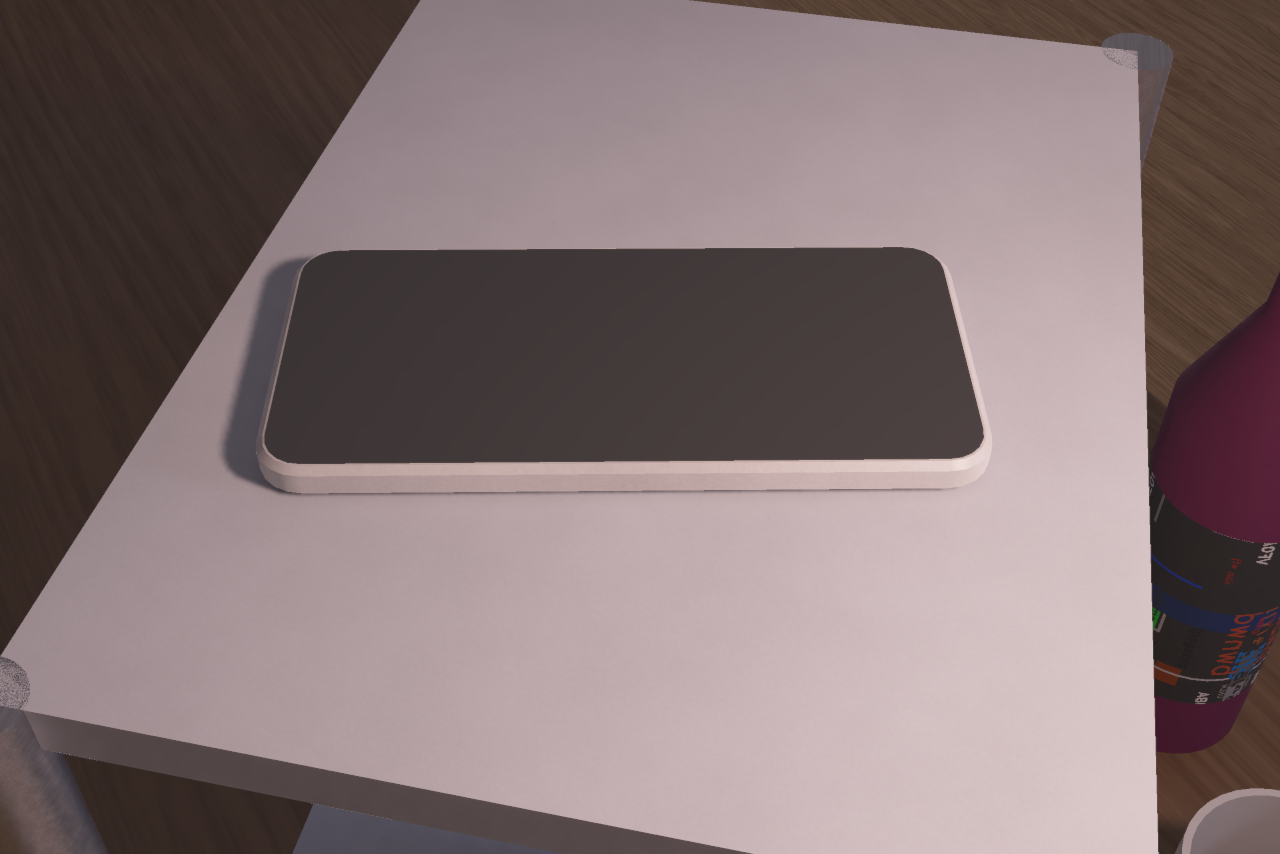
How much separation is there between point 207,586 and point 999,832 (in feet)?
0.504

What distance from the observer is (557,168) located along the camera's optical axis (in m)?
0.396

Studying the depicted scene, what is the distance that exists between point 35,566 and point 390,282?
1.744 feet

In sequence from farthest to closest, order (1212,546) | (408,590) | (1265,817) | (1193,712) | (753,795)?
(1193,712) → (1212,546) → (1265,817) → (408,590) → (753,795)

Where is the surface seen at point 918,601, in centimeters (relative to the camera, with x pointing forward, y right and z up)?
(29.4, 5.3, -3.4)

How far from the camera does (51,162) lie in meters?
1.062

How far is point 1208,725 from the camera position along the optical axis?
70.9 centimetres

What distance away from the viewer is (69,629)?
0.289 metres

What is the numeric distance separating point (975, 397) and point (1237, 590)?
370mm

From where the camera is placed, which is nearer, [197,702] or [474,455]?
[197,702]

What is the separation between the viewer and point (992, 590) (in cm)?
29.6

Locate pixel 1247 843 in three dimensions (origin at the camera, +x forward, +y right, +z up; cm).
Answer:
(60.4, 23.9, -16.4)

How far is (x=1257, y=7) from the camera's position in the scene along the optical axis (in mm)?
2796

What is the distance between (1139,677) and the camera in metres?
0.282

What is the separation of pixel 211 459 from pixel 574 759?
0.107m

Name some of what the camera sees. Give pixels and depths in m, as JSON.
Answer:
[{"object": "phone", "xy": [622, 372], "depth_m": 0.328}]

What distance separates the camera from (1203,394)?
0.607 meters

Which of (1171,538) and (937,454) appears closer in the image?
(937,454)
